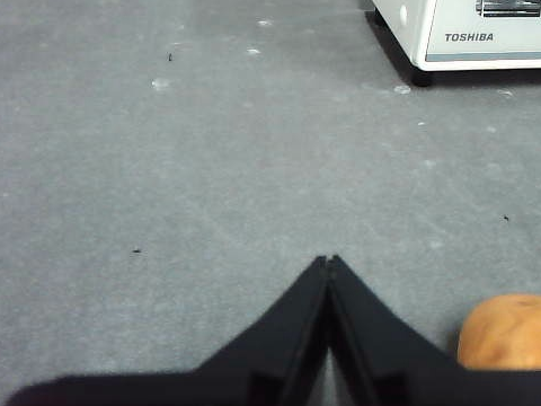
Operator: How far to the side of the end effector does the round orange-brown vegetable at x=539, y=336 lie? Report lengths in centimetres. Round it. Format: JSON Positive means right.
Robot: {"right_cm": 7}
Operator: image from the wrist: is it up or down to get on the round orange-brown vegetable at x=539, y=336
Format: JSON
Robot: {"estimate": "down"}
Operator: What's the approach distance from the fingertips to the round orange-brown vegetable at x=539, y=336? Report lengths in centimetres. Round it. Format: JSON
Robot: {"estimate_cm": 5}
